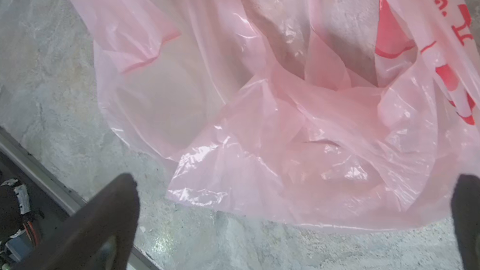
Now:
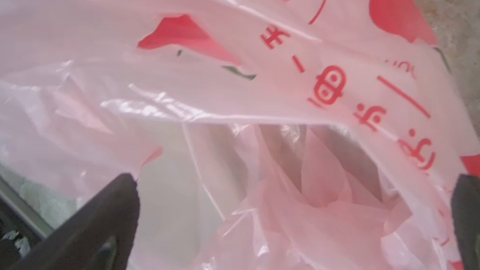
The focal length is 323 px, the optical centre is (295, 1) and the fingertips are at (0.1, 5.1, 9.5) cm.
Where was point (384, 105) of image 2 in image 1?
out of view
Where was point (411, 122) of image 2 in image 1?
out of view
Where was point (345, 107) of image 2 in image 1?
out of view
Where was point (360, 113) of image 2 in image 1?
out of view
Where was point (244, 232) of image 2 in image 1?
[254, 99]
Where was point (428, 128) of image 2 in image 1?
out of view
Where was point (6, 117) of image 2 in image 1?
out of view
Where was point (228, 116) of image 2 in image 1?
out of view
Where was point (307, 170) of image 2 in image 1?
[309, 66]
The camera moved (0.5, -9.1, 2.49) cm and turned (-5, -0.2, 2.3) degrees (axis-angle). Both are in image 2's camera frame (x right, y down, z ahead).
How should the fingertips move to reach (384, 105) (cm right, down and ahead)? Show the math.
In image 1: out of view, so can't triangulate
Depth by eye ≈ 13.1 cm
Right of the camera ≈ 3.6 cm
Down from the camera ≈ 3.9 cm
Offset = (right, down, depth) − fingertips = (3.6, 3.9, 13.1) − (0.1, 5.1, 9.5) = (3.5, -1.2, 3.6) cm
Between the fingers? no
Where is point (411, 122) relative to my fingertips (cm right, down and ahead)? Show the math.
In image 1: out of view, so can't triangulate
Depth by eye ≈ 13.0 cm
Right of the camera ≈ 4.7 cm
Down from the camera ≈ 4.5 cm
Offset = (right, down, depth) − fingertips = (4.7, 4.5, 13.0) − (0.1, 5.1, 9.5) = (4.6, -0.6, 3.5) cm
Between the fingers? no
